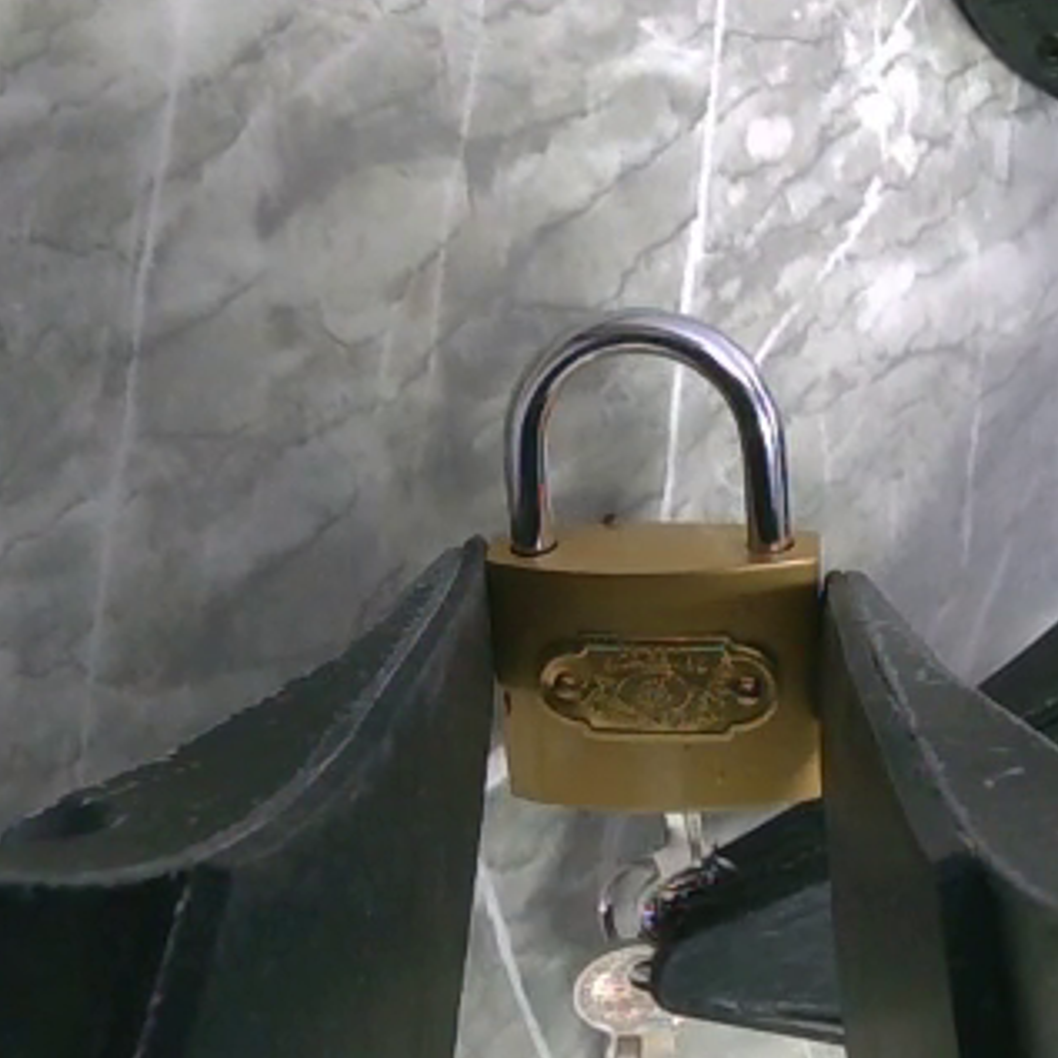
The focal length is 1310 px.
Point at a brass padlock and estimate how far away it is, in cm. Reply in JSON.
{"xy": [652, 645], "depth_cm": 14.3}
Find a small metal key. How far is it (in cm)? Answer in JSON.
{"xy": [615, 1006], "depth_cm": 17.4}
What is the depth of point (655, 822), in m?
0.197
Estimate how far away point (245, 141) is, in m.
0.140
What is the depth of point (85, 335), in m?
0.131
